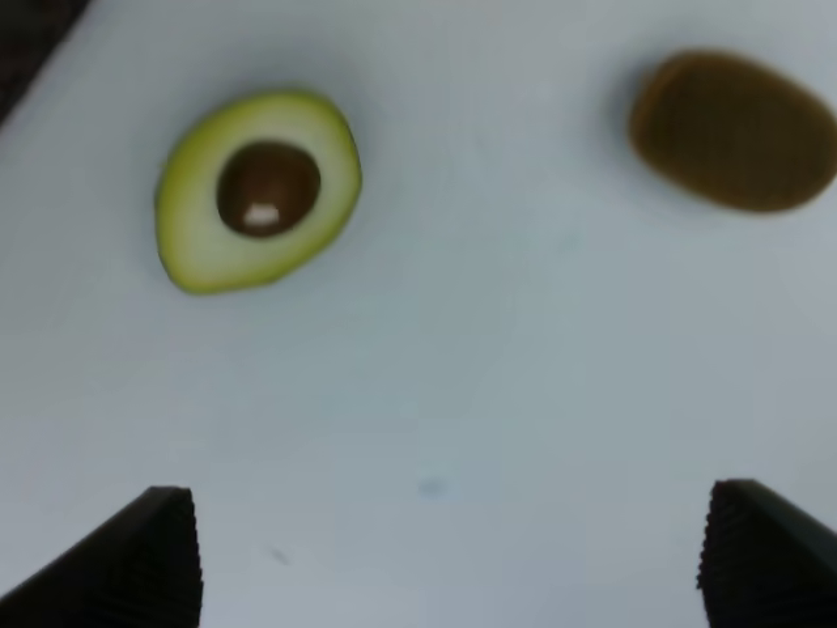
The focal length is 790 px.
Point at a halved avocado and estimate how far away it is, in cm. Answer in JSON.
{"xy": [258, 190], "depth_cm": 27.4}
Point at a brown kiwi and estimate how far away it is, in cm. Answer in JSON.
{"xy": [733, 128], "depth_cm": 29.8}
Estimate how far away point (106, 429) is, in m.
0.339
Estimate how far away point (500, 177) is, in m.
0.324
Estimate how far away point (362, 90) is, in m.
0.317
